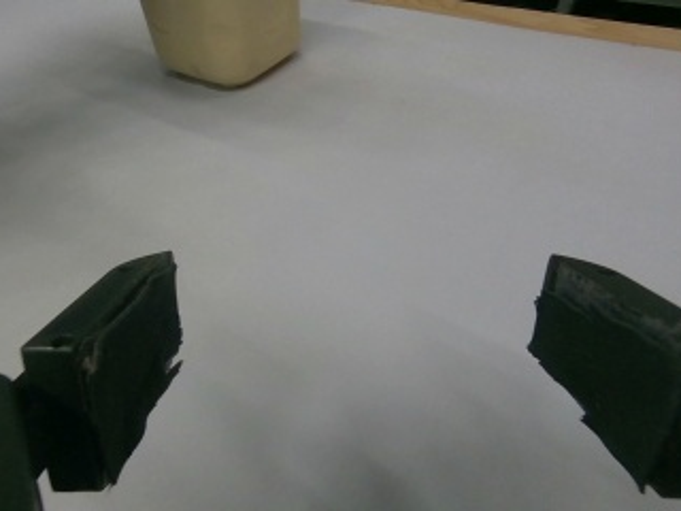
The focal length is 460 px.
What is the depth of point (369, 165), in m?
0.238
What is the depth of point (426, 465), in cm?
13.5
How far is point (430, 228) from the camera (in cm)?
20.3
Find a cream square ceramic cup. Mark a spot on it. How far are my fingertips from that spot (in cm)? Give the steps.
Where the fingertips would meet: pixel (346, 282), depth ≈ 11.2 cm
Cream square ceramic cup: pixel (224, 39), depth ≈ 27.5 cm
Ahead = object depth - fingertip depth = 27.5 - 11.2 = 16.3 cm
Right of the fingertips ≈ -6.0 cm
Down from the fingertips ≈ -13.5 cm
Distance = √(ahead² + right² + down²) = √(16.3² + (-6.0)² + (-13.5)²) = 22.0 cm
